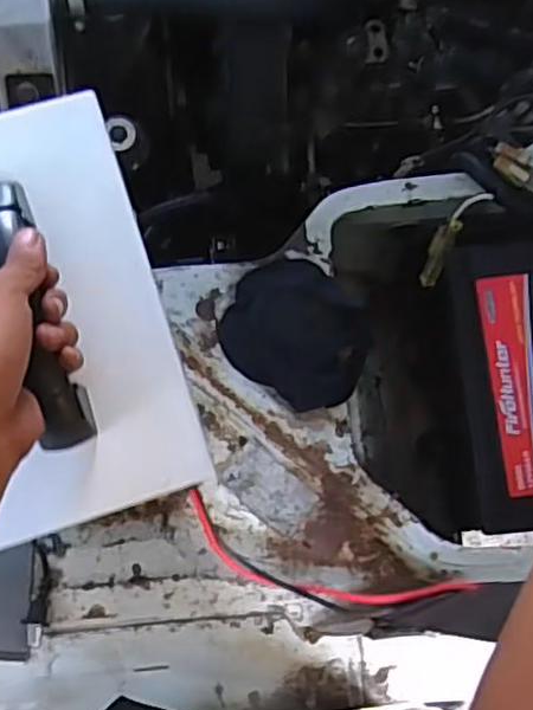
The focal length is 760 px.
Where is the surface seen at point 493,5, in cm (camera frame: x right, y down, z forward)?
(24.1, -37.1, 82.4)

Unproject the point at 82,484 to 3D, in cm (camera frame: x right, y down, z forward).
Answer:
(-11.5, 8.1, 47.4)

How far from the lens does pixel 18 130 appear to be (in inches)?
20.34

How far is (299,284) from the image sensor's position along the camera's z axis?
74.3 centimetres

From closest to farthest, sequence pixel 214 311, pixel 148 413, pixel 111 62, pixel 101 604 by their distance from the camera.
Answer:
pixel 148 413, pixel 101 604, pixel 214 311, pixel 111 62

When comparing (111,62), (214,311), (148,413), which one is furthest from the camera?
(111,62)

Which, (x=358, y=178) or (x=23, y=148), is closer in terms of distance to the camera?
(x=23, y=148)

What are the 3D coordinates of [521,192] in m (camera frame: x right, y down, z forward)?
(0.239, -0.152, 0.720)

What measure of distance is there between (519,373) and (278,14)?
420mm

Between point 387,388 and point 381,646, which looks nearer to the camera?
point 381,646

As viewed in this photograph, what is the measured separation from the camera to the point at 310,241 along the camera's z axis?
2.499 ft

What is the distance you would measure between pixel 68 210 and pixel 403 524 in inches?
16.23

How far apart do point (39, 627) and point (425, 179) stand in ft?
1.815

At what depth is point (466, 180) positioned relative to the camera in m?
0.740

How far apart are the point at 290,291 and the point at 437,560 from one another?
28.5 cm

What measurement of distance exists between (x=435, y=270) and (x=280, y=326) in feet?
0.566

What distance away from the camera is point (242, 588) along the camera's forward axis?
2.214 ft

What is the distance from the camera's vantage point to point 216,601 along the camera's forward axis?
67.3cm

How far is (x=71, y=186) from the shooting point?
513 millimetres

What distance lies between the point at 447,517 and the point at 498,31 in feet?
1.683

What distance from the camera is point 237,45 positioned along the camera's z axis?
0.784m

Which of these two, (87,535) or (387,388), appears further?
(387,388)

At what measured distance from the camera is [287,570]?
2.261ft
